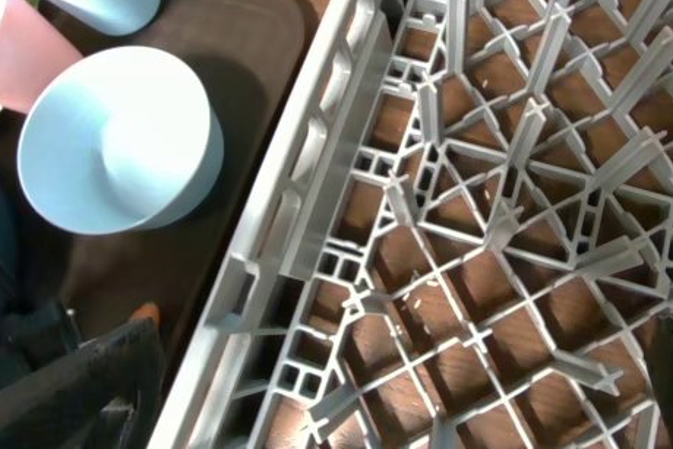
Input: Suppose the pink cup at [8, 53] gets packed so it sits right over the light blue cup at [122, 141]. In the photo, does the pink cup at [8, 53] move left or right?
Output: right
Input: Which side of the pink cup at [8, 53] do I put my fingers on to slide it farther from the gripper, right or left, in the camera view?
Output: right
Input: Ranked by vertical place in the image, with rank 1 nearest the top edge, which of the pink cup at [8, 53] or the light blue cup at [122, 141] has the lower-numbered rank?
Output: the pink cup
Input: Scanning this photo from bottom to top, which of the pink cup at [8, 53] or the light blue cup at [122, 141] do you reach last?
Output: the pink cup
